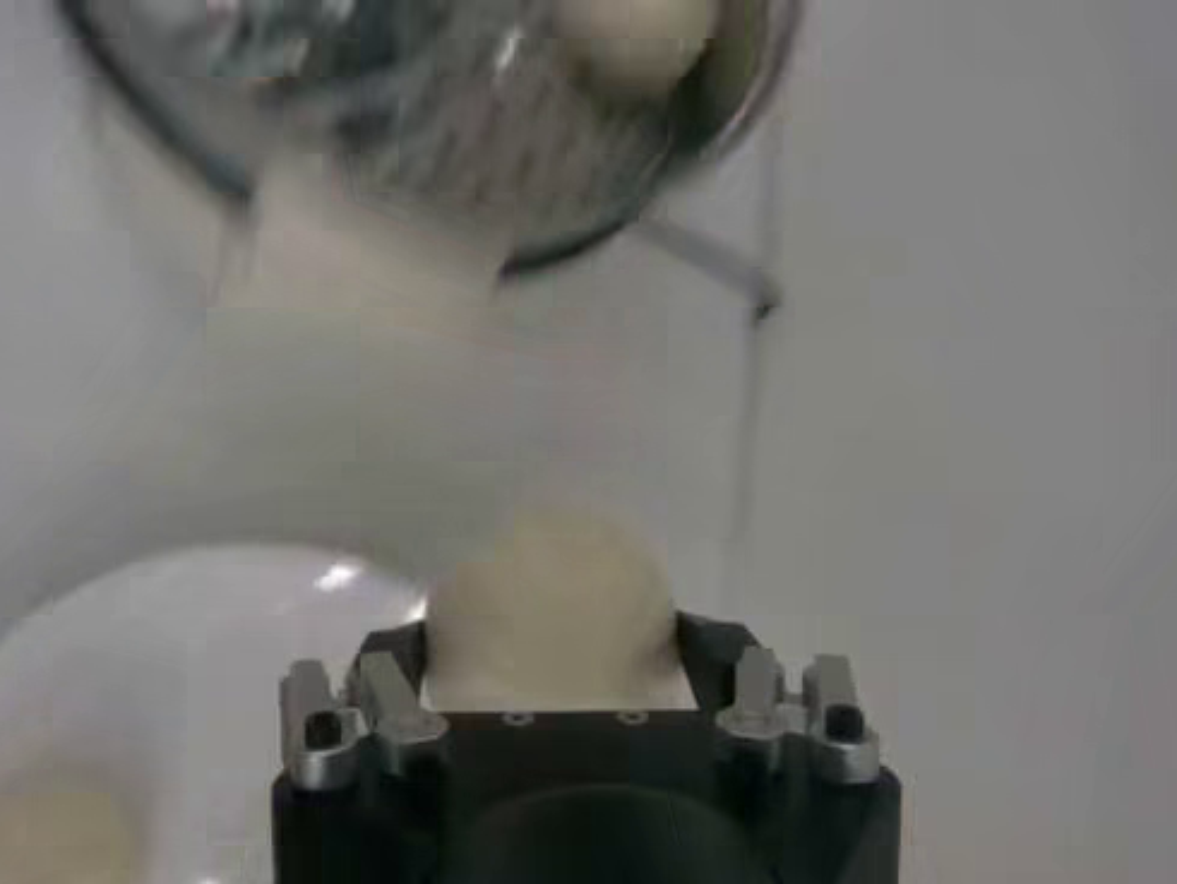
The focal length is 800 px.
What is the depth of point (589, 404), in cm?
53.1
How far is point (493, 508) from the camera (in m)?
0.494
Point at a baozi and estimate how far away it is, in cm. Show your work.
Position in the image: (551, 613)
Edges: (428, 608), (673, 608)
Size in pixels = 673 − 428 = 245 px
Physical size ≈ 7.1 cm
Distance = focal length × physical size / size in pixels = 800 × 7.1 / 245 = 23.2 cm
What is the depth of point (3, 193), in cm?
39.2
